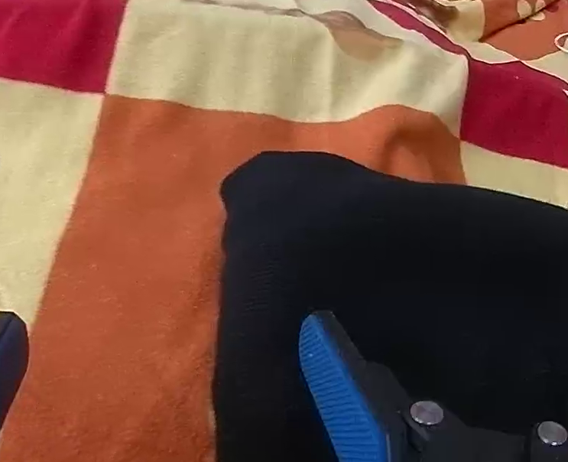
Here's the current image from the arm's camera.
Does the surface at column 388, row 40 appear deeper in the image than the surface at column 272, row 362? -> yes
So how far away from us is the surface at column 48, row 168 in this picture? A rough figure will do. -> I'd say 0.22m.
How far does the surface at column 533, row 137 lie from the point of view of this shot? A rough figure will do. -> 0.32m, roughly.
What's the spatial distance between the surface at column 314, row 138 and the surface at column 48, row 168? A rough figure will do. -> I'd say 0.15m.
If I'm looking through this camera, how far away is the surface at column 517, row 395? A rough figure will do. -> I'd say 0.15m.
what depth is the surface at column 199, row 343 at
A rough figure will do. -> It's about 0.18m away.
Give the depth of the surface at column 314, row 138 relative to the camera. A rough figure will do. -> Estimated at 0.26m.
